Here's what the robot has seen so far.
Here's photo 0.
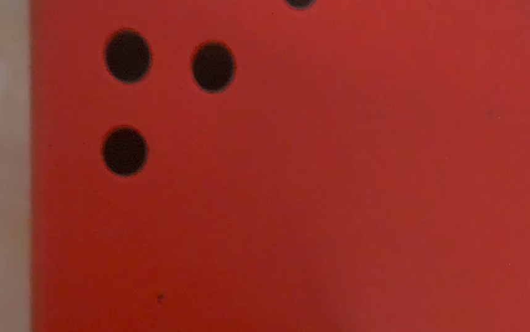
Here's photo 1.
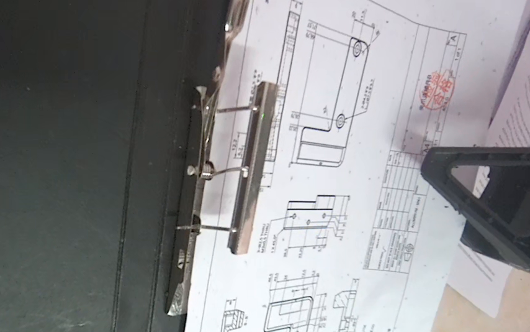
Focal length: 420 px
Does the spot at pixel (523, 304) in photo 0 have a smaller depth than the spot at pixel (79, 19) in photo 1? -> Yes.
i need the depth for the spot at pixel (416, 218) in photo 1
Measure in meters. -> 0.337 m.
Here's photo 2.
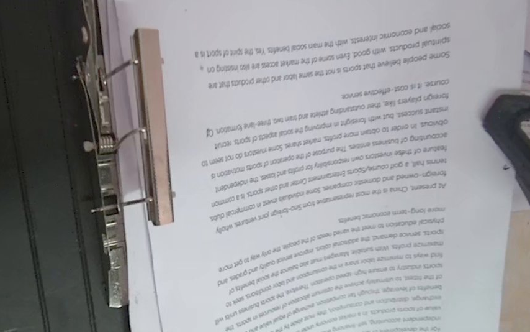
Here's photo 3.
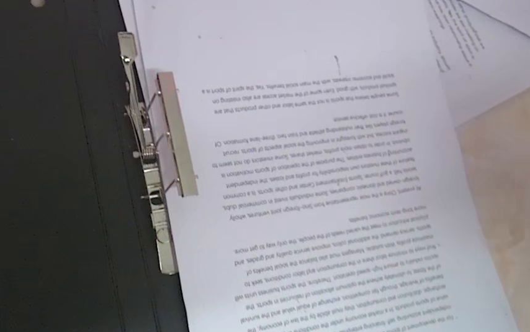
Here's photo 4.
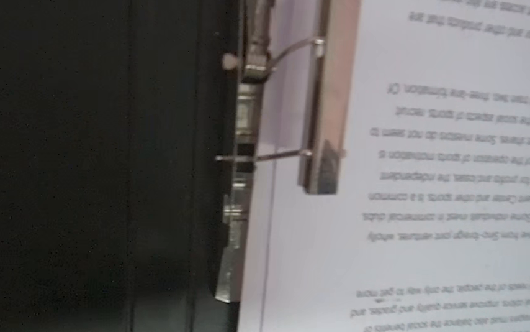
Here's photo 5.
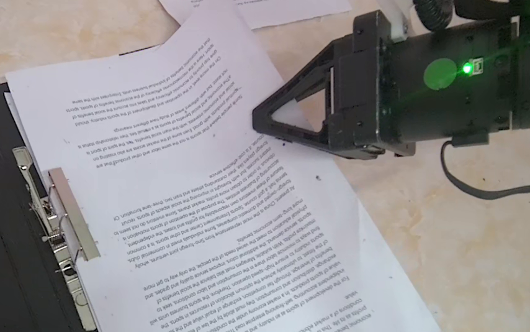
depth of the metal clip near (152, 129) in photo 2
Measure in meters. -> 0.158 m.
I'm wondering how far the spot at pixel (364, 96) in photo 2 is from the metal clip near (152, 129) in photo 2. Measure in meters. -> 0.144 m.
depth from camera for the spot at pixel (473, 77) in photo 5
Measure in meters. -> 0.249 m.
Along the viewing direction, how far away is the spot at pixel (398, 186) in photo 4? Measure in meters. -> 0.152 m.
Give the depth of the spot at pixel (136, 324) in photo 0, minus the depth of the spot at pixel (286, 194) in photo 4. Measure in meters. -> -0.054 m.
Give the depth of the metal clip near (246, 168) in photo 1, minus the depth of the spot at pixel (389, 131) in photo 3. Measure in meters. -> -0.138 m.
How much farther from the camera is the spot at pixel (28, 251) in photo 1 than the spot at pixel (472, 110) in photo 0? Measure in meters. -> 0.025 m.
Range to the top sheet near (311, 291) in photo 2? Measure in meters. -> 0.248 m.
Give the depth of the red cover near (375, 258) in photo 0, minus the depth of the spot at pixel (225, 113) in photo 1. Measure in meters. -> -0.086 m.
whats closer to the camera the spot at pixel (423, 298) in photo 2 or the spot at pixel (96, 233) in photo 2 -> The spot at pixel (96, 233) in photo 2.
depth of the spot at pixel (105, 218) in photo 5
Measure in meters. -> 0.291 m.
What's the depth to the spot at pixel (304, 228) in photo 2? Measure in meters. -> 0.242 m.
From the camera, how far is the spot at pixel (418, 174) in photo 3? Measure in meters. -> 0.317 m.
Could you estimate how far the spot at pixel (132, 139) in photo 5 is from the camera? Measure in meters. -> 0.334 m.
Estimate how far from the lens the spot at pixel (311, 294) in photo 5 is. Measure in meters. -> 0.317 m.
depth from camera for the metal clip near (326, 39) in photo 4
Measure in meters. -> 0.114 m.
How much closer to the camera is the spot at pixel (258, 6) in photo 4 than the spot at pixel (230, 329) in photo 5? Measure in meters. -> 0.159 m.
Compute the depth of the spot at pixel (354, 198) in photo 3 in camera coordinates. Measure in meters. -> 0.292 m.
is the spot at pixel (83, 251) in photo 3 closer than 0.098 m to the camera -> No.
